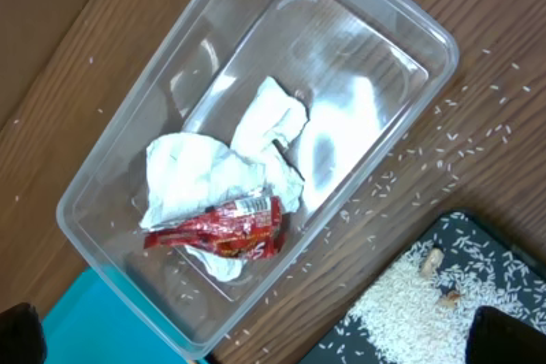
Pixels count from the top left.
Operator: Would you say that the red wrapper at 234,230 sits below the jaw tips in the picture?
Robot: no
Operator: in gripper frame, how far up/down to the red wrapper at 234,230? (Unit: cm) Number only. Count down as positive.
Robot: 15.5
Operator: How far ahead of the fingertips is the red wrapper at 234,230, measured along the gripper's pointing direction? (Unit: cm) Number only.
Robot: 28.0
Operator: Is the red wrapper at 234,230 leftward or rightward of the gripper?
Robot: left
